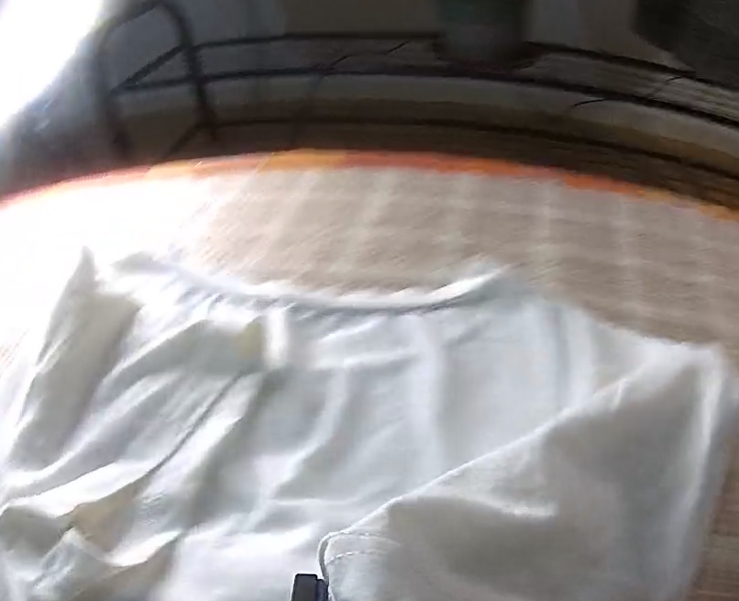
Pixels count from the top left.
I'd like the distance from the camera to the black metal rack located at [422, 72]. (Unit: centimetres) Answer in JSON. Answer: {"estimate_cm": 84.1}
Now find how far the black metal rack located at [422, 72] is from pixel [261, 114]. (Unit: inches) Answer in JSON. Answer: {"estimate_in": 21.8}
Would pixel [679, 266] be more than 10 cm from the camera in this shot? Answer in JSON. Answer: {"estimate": true}
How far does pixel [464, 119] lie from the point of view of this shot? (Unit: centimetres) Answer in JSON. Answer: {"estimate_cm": 116.7}
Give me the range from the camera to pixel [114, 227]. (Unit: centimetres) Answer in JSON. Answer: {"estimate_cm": 35.7}
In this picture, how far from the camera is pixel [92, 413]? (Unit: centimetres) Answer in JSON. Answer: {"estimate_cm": 22.9}
